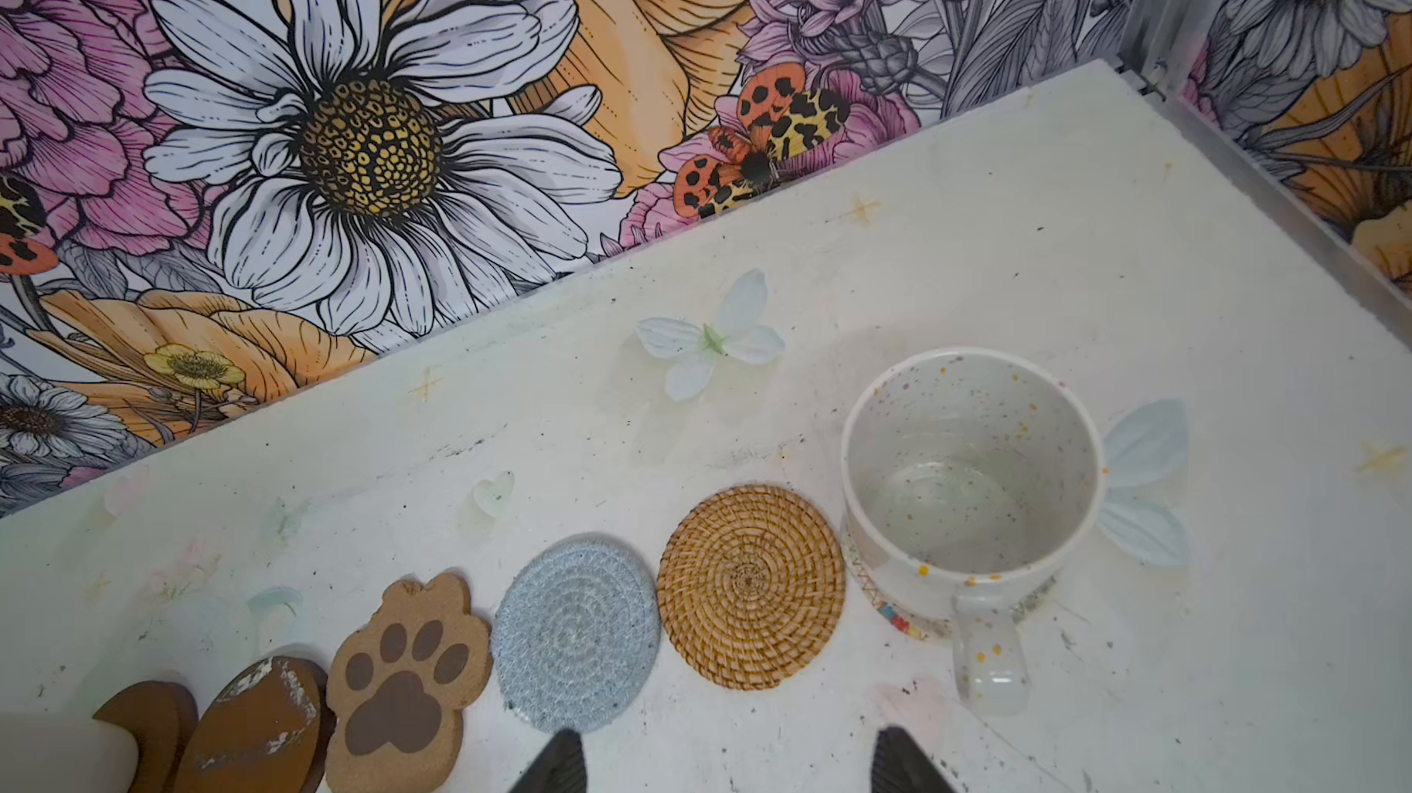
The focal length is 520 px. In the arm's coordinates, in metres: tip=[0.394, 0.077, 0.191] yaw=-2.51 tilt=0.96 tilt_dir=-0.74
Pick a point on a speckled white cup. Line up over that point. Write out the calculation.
Speckled white cup: pixel (972, 484)
Going straight down, the gripper lands at: (834, 741)
Offset right in the image ~ 0.081 m
Offset up in the image ~ 0.111 m
Image right, in the arm's axes = (cos(yaw), sin(yaw)) = (cos(-2.51), sin(-2.51)) = (-0.807, -0.590)
Image up, in the arm's axes = (-sin(yaw), cos(yaw)) = (0.590, -0.807)
Move = offset right * image right + offset up * image up = 0.081 * (-0.807, -0.590) + 0.111 * (0.590, -0.807) = (0.000, -0.137) m
Goal = tip + move = (0.394, 0.077) + (0.000, -0.137) = (0.394, -0.060) m
Length of the move = sqrt(0.000**2 + (-0.137)**2) = 0.137 m
Already lined up (within 0.02 m)? 0.137 >= 0.02, so no
